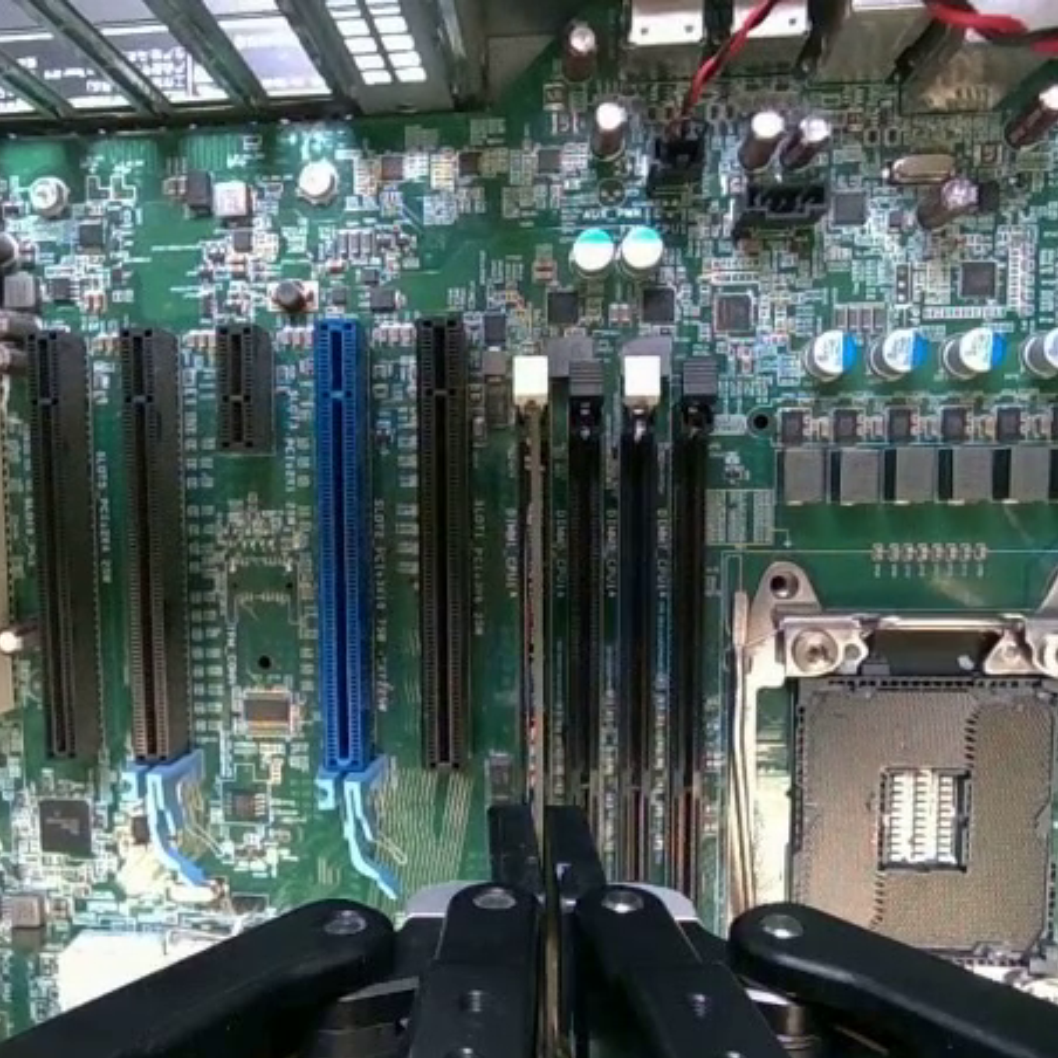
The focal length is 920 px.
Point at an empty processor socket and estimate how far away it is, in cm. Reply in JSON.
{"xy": [911, 794], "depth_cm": 18.4}
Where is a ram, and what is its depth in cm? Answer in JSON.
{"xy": [534, 612], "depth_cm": 18.6}
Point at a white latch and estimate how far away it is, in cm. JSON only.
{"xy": [534, 375], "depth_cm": 16.9}
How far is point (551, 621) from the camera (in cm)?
18.8
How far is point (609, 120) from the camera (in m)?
0.17
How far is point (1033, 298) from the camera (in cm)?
17.5
